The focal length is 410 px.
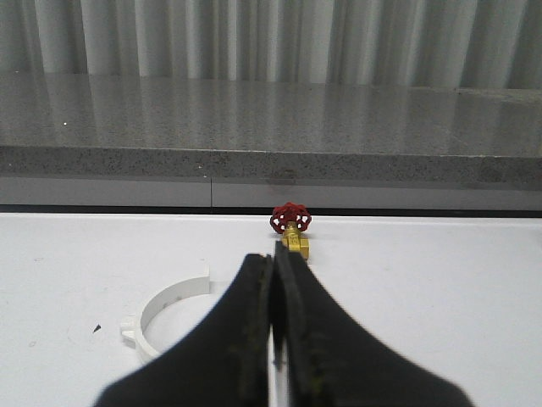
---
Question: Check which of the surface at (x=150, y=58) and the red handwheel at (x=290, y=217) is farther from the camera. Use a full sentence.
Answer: Of the surface at (x=150, y=58) and the red handwheel at (x=290, y=217), the one farther from the camera is the surface at (x=150, y=58).

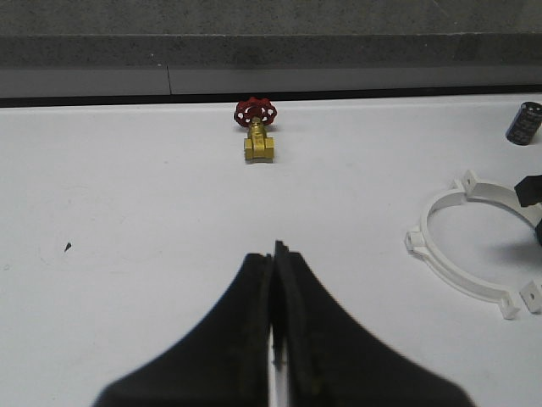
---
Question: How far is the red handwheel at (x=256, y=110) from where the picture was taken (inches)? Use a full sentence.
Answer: The camera sees the red handwheel at (x=256, y=110) at a depth of 19.7 in.

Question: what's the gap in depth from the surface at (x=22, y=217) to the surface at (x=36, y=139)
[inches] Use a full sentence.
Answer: Taking the surface at (x=22, y=217) as the reference, the surface at (x=36, y=139) is farther away by 3.3 in.

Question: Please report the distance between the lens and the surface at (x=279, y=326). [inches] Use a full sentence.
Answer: Along the camera's viewing axis, the surface at (x=279, y=326) is 4.1 in out.

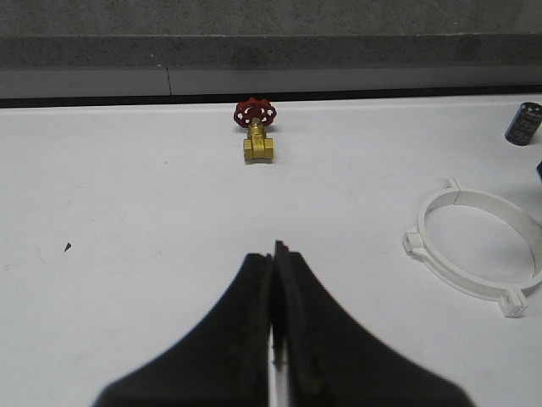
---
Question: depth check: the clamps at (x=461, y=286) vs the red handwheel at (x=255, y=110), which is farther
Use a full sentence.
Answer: From the camera's viewpoint, the farther of the clamps at (x=461, y=286) and the red handwheel at (x=255, y=110) is the red handwheel.

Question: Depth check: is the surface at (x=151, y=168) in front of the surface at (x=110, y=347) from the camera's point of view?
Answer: No

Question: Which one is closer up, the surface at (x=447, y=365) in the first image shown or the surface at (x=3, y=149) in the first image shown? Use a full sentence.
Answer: Of the surface at (x=447, y=365) in the first image shown and the surface at (x=3, y=149) in the first image shown, the one in front from the camera's view is the surface at (x=447, y=365) in the first image shown.

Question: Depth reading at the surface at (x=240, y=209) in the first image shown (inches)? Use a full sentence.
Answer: The range from the camera to the surface at (x=240, y=209) in the first image shown is 23.6 in.

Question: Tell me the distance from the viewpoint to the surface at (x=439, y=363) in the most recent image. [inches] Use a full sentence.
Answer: The camera is separated from the surface at (x=439, y=363) in the most recent image by 12.8 in.

